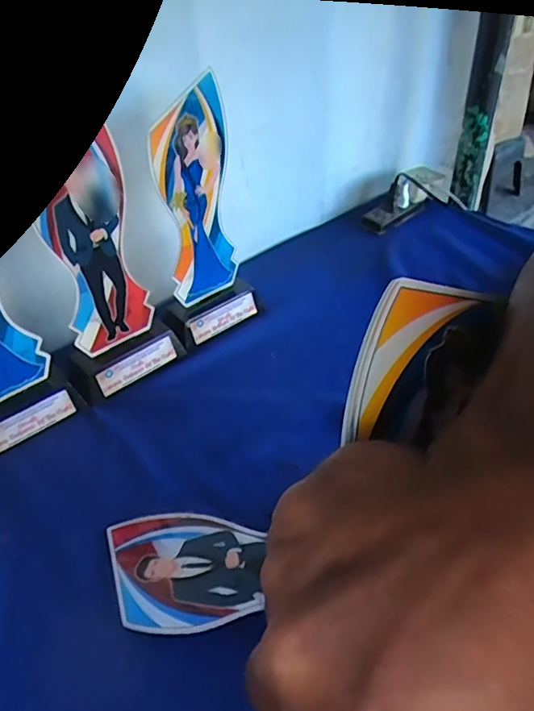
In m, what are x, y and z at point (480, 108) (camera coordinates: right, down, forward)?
(0.315, -0.365, 0.779)

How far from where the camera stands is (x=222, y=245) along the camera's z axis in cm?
66.5

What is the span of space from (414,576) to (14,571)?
0.43 m

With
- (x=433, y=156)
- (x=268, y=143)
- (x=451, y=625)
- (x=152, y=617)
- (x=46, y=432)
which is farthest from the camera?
(x=433, y=156)

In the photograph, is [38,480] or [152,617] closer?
[152,617]

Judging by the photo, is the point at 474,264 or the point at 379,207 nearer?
the point at 474,264

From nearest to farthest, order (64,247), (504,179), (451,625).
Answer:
1. (451,625)
2. (64,247)
3. (504,179)

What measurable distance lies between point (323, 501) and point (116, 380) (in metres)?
0.50

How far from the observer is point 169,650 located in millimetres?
397

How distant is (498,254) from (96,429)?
599mm

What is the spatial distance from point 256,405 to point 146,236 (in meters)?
0.28

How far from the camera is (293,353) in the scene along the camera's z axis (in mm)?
652

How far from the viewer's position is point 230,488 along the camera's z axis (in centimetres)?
51.4

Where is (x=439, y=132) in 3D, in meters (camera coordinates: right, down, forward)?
(0.300, -0.389, 0.920)

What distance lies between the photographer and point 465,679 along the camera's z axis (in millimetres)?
129

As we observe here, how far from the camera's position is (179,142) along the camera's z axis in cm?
55.2

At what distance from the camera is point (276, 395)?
0.59 m

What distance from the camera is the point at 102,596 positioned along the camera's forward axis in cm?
43.9

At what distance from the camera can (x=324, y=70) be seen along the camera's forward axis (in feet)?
2.44

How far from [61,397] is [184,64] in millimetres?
413

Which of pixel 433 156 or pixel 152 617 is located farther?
pixel 433 156

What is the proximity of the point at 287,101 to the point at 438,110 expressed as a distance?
0.31 m

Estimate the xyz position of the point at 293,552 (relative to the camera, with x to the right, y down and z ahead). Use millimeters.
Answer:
(8, 57, 153)
